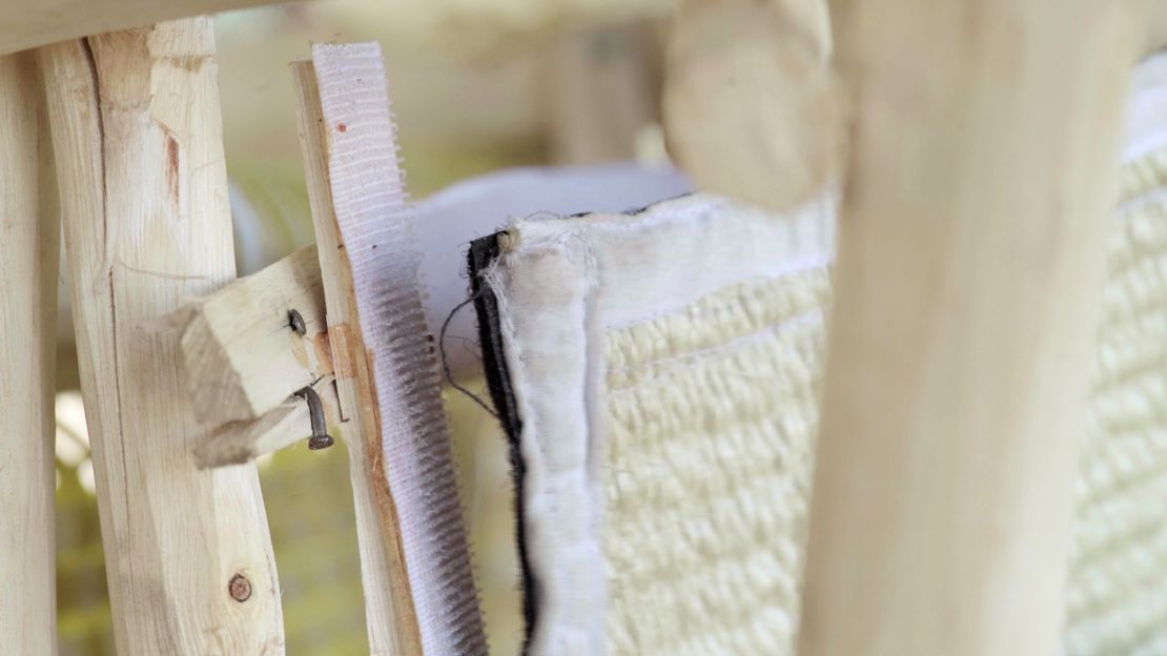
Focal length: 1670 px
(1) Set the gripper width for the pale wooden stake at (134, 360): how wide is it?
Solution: 5.6 centimeters
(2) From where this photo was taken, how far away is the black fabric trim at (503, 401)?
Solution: 57.8 centimeters
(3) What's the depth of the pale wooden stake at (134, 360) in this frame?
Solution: 55.5 centimeters
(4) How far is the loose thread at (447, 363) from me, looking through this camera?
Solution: 62.6 centimeters
